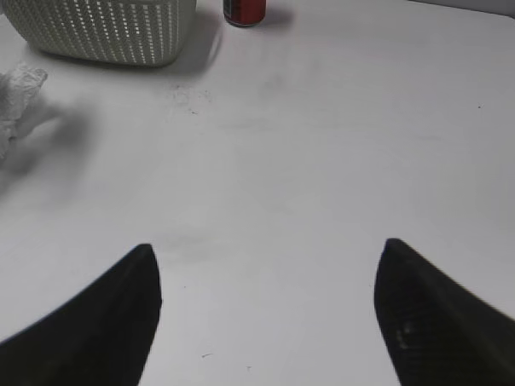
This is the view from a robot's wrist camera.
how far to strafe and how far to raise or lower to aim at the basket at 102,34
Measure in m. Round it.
left 0.16; up 0.04
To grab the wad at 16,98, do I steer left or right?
left
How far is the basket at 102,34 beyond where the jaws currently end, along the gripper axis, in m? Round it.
0.36
